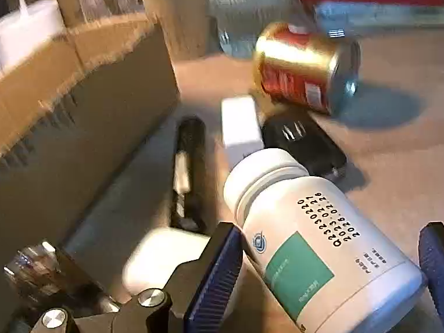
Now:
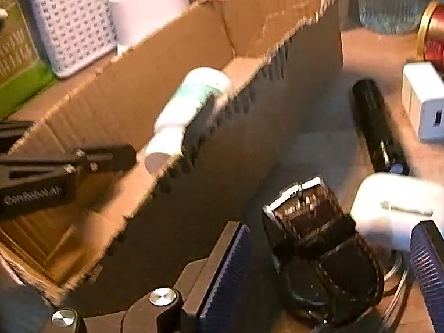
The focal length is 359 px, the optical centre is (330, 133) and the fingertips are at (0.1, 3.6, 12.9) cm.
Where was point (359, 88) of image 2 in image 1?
[183, 128]
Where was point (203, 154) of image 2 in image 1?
out of view
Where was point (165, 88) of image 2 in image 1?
[17, 128]
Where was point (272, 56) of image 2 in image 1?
[55, 103]
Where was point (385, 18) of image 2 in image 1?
[245, 43]
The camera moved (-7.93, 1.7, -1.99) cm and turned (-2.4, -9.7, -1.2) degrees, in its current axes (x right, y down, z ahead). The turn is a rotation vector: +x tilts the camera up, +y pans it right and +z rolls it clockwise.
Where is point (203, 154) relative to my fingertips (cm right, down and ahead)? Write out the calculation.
In image 1: out of view, so can't triangulate
Depth by eye ≈ 13.8 cm
Right of the camera ≈ -5.1 cm
Down from the camera ≈ 0.8 cm
From the fingertips = (right, down, depth) - fingertips = (-5.1, 0.8, 13.8) - (0.1, 3.6, 12.9) = (-5.2, -2.8, 0.9) cm
Between the fingers? no
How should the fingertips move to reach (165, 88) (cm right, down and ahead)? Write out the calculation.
In image 1: (17, 128)
Lens distortion: too large to triangulate
Depth by eye ≈ 25.9 cm
Right of the camera ≈ -12.9 cm
Down from the camera ≈ -3.5 cm
From the fingertips = (right, down, depth) - fingertips = (-12.9, -3.5, 25.9) - (0.1, 3.6, 12.9) = (-13.0, -7.1, 13.0) cm
Between the fingers? no
